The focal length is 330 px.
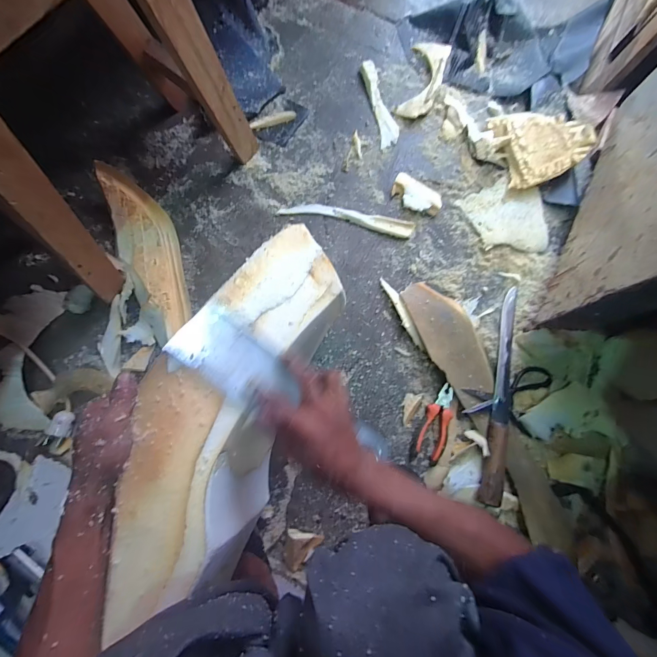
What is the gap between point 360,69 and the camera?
76.9 cm

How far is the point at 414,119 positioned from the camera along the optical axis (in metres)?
0.756

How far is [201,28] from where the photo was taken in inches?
17.98

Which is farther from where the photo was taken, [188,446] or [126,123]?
[126,123]

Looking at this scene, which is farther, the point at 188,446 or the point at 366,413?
the point at 366,413

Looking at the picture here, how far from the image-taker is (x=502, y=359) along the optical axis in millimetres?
651

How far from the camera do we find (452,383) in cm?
62.4

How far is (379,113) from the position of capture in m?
0.758

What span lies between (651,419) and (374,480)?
59.0 cm

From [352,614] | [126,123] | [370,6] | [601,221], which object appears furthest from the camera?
[370,6]

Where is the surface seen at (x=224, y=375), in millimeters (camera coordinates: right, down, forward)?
(-123, 56, 390)

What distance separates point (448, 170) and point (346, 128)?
9.96 inches

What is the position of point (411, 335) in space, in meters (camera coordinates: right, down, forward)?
(0.164, 0.014, 0.649)

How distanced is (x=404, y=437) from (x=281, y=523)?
0.273 metres

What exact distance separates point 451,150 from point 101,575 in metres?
0.925

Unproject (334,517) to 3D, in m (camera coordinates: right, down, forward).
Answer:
(0.011, 0.340, 0.592)

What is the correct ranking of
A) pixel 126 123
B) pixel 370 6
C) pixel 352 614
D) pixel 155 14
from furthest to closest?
pixel 370 6 > pixel 126 123 > pixel 155 14 > pixel 352 614

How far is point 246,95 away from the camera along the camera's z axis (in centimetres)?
74.2

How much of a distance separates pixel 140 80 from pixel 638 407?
123.1 cm

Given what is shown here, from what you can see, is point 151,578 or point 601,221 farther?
point 601,221

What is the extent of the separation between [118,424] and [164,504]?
96 mm

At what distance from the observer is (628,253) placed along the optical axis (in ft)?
1.538

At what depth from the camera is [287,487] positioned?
1.985 ft
